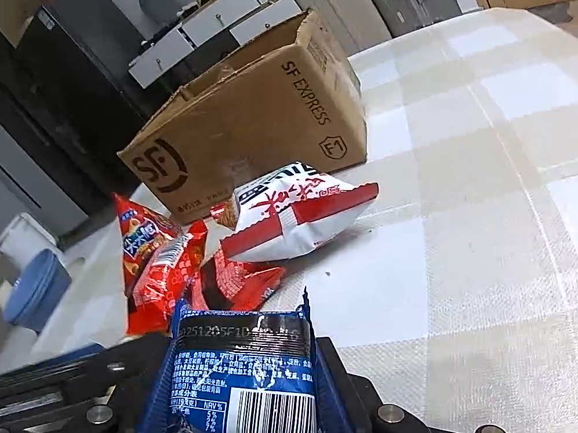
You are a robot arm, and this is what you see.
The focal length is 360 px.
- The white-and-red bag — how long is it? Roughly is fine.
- 8 cm
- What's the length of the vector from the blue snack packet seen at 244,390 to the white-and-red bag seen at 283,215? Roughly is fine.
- 11 cm
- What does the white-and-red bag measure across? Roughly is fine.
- 5 cm
